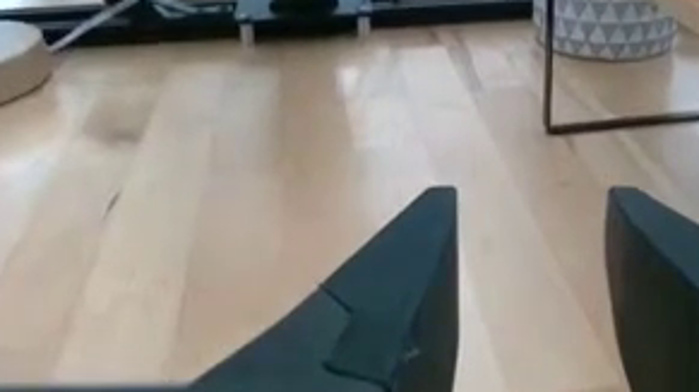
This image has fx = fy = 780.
Operator: Estimate how far from the lens point column 556, row 318 is. Give it in centimeters.
Robot: approximately 35.9 cm
Operator: how far away is point column 200, row 30 from the camera in this shot
Give it in centimeters.
Robot: approximately 70.7 cm
Operator: Quick one: depth of point column 450, row 145 (centimeters)?
Robot: approximately 51.2 cm
Operator: Is point column 632, row 246 farther from the camera than point column 688, row 147, or is it the other way around?
Robot: point column 688, row 147
Operator: How far is it from point column 688, row 147 over to point column 556, row 318 (centimeters)?
Robot: approximately 19.5 cm
Operator: Find the distance between point column 114, row 256 and the camera. Give it in centimeters.
Robot: approximately 43.3 cm
Operator: Point column 152, row 210 to point column 114, row 256, how far (centimeters)?
Robot: approximately 4.3 cm
Operator: Is point column 152, row 210 less than 26 cm away from where the picture was taken?
Robot: nope
